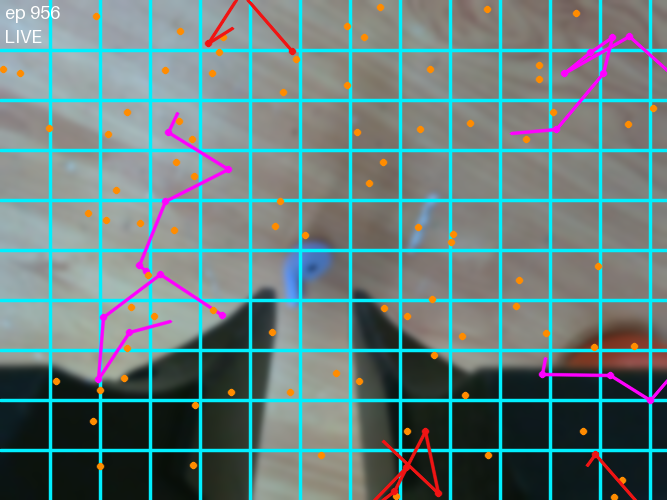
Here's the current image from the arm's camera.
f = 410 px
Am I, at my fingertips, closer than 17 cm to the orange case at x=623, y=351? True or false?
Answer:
true
